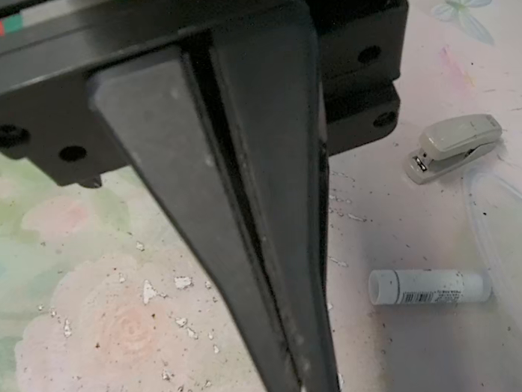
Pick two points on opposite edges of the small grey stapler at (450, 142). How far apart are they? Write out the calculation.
Actual span ≈ 9.8 cm
Endpoints: (405, 165), (496, 121)
Span in the image = √((496 - 405)² + (165 - 121)²) = 101 px
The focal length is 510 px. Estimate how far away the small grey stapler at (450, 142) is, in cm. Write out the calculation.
Distance = focal length × actual span / span in the image = 510 × 9.8 / 101 = 49.5 cm
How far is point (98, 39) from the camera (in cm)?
10.1
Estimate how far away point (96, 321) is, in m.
0.343
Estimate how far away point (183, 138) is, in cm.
9.8
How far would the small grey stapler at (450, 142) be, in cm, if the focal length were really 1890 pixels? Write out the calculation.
Distance = focal length × actual span / span in the image = 1890 × 9.8 / 101 = 183.4 cm
